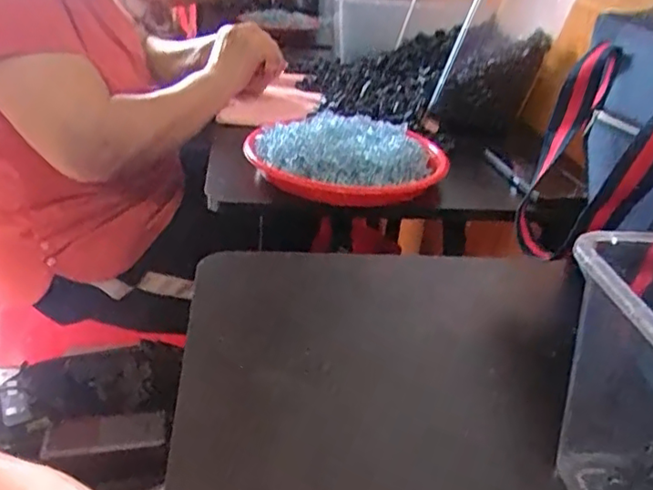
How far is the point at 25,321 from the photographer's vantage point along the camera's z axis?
97.3 centimetres

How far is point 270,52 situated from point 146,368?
500 millimetres

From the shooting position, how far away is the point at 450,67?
0.903 metres

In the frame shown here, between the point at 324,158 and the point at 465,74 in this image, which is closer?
the point at 324,158

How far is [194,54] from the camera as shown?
1.024m

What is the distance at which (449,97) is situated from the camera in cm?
95.9

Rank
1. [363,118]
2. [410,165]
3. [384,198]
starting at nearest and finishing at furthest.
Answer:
[384,198]
[410,165]
[363,118]

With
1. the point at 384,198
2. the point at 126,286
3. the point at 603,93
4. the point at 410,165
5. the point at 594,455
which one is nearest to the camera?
the point at 594,455

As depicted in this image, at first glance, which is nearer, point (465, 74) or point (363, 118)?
point (363, 118)

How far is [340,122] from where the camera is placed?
0.782m

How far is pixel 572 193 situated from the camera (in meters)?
0.780

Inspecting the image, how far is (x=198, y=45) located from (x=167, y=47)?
0.326ft

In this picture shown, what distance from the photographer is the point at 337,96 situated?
0.981m

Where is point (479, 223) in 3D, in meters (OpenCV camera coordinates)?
(0.176, -0.025, 0.706)

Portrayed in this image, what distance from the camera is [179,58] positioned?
1.056 meters

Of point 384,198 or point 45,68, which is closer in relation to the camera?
point 384,198

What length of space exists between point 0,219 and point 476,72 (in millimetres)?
722

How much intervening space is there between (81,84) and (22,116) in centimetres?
8.4

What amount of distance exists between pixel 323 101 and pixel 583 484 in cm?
75.5

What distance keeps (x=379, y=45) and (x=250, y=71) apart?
30.0 cm

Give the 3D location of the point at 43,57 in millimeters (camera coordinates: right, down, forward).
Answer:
(-336, -222, 728)

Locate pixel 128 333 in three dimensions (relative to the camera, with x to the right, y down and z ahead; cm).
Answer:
(-31.1, 14.0, 96.8)

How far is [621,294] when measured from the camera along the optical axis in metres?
0.271
